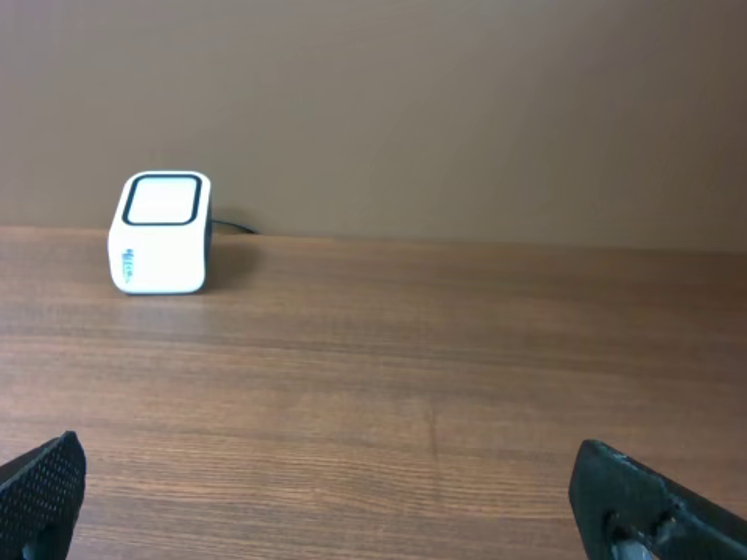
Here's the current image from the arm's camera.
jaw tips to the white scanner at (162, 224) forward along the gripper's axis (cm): 39.0
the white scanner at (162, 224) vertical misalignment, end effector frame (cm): 8.3 down
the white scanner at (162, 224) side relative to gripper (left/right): left
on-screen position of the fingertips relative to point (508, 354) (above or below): below
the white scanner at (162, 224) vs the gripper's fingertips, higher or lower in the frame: higher
